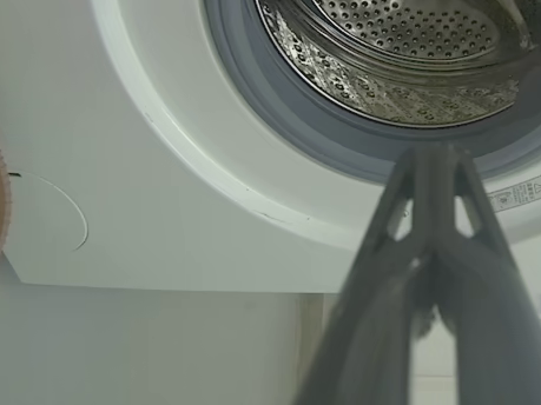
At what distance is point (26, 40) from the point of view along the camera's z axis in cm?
53.5

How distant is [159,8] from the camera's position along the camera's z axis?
1.638 ft

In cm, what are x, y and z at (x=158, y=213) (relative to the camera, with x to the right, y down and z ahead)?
(-10.4, 0.8, 63.3)

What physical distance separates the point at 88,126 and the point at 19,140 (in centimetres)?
7.5

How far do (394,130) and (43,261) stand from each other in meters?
0.409

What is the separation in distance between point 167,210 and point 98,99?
128 millimetres

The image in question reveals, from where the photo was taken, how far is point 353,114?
0.569m

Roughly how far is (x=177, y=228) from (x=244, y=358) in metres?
0.916

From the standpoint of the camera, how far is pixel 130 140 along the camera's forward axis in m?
0.579

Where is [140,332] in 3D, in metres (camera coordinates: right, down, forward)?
(-0.197, 0.205, 1.079)

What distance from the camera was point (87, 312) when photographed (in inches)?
37.24

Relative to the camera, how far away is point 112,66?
52.9cm

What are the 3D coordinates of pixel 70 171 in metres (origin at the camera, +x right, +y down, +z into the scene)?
(-0.181, -0.033, 0.624)

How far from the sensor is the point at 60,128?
591 mm

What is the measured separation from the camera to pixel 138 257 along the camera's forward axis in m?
0.686

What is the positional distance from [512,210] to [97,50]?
1.276 ft

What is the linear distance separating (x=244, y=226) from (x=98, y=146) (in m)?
0.149

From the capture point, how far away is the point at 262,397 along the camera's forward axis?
161.5 cm
